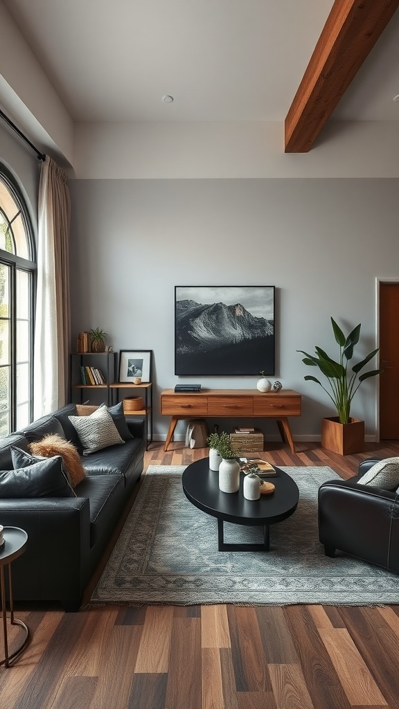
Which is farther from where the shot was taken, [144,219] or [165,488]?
[144,219]

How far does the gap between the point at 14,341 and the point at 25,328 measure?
0.38 metres

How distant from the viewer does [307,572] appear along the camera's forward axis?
2244 millimetres

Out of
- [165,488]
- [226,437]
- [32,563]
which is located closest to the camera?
[32,563]

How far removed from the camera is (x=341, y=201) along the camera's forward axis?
500 centimetres

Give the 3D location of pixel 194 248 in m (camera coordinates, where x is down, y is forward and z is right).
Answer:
(-1.29, 5.03, -0.06)

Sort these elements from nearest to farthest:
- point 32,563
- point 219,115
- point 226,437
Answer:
1. point 32,563
2. point 226,437
3. point 219,115

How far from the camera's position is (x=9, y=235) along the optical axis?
3889mm

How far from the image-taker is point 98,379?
484cm

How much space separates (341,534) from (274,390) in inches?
105

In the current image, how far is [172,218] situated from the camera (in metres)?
5.01

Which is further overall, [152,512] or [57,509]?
[152,512]

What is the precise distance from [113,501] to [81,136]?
4.32 metres

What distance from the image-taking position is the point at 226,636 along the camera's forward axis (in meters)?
1.79

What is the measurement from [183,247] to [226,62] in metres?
1.92

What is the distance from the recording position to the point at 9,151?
3.72 meters

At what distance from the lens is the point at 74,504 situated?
194cm

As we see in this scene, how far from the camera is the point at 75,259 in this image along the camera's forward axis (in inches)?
199

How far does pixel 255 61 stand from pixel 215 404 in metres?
3.37

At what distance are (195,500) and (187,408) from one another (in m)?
2.22

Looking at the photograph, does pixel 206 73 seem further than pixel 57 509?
Yes

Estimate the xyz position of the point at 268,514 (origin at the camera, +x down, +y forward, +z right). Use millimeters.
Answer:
(887, 2271, 381)

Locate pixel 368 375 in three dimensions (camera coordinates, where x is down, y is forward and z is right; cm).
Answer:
(24, 464, 192)
